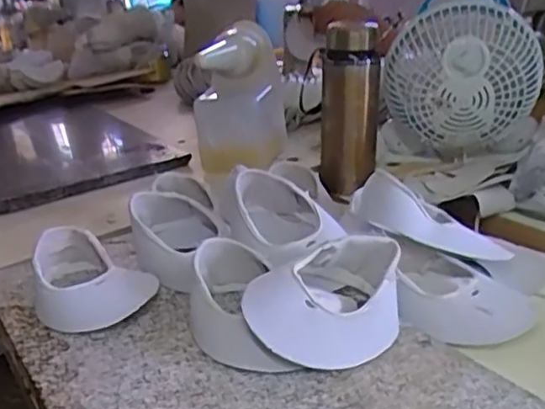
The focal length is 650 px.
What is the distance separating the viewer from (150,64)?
163.3 centimetres

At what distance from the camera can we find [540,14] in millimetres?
2467

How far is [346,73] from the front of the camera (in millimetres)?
896

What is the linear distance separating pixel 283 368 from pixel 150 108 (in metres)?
0.98

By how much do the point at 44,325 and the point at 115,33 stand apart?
1.25 metres

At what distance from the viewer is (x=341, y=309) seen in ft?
1.79

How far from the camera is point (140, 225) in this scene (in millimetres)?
679

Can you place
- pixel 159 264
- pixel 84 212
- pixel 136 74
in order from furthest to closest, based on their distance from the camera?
pixel 136 74 > pixel 84 212 > pixel 159 264

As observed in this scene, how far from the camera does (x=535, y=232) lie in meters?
0.77

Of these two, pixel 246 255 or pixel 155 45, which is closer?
pixel 246 255

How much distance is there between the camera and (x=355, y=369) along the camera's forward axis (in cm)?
51.7

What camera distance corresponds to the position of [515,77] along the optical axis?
0.89m

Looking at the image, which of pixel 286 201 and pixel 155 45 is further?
pixel 155 45

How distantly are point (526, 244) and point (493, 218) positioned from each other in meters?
0.06

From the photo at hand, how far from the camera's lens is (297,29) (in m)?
1.56

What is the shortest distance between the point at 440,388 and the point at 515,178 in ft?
1.27

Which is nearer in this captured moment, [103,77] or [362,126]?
[362,126]

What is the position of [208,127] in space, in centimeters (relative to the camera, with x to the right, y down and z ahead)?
(-9.8, -11.7, 98.7)

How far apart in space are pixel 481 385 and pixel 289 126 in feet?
2.65

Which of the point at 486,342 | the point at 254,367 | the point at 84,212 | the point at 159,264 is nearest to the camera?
the point at 254,367

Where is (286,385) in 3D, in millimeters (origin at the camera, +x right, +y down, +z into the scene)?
(10, 139, 501)

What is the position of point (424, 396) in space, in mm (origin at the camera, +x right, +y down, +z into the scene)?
(110, 140, 483)
